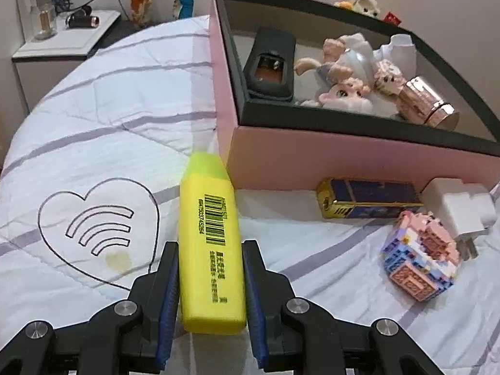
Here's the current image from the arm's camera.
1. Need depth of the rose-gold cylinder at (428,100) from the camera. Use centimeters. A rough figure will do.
About 21 centimeters.
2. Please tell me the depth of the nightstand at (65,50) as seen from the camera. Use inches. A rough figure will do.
Maybe 32 inches.
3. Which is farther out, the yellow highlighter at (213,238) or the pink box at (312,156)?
The pink box is the more distant one.
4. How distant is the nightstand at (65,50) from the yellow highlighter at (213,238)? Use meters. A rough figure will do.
That's roughly 0.95 meters.
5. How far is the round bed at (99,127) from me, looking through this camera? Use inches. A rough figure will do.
The camera is 7 inches from the round bed at (99,127).
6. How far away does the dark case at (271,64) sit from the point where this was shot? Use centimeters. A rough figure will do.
That's 25 centimeters.
